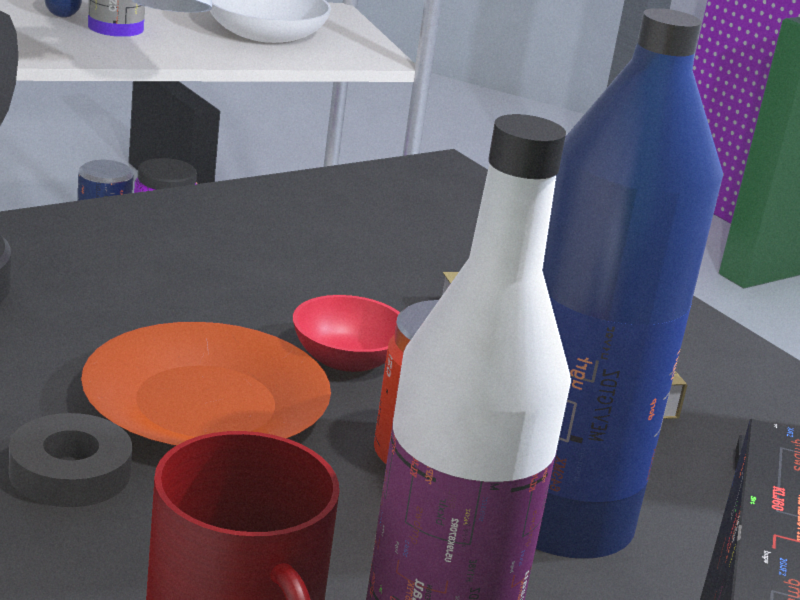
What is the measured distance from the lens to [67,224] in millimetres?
1178

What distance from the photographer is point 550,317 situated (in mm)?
653

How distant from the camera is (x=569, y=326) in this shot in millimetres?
812

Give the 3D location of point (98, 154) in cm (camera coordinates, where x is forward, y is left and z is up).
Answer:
(299.1, 60.1, 29.0)

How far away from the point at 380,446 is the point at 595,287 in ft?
0.65

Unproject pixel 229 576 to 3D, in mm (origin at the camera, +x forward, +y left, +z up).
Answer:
(670, 76, -124)

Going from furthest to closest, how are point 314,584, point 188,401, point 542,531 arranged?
point 188,401 > point 542,531 > point 314,584

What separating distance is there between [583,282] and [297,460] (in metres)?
0.18

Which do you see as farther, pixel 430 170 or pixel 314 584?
pixel 430 170

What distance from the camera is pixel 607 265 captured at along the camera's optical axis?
78.8 cm

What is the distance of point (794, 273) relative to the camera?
2893 mm

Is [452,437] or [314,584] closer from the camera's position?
[452,437]

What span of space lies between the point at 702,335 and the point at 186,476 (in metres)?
0.54

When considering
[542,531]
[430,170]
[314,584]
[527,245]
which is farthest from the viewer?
[430,170]

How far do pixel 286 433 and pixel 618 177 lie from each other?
27.5cm

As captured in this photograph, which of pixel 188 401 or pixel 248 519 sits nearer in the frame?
pixel 248 519

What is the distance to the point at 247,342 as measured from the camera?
1017 mm

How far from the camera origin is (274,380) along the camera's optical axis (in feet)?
3.25

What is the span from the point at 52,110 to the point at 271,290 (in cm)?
218.0

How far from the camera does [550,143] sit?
2.007 ft

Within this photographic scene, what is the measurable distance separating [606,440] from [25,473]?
32.7cm

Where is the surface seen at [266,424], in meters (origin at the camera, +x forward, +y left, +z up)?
(0.946, 0.084, -0.079)

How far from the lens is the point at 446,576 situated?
68.0cm
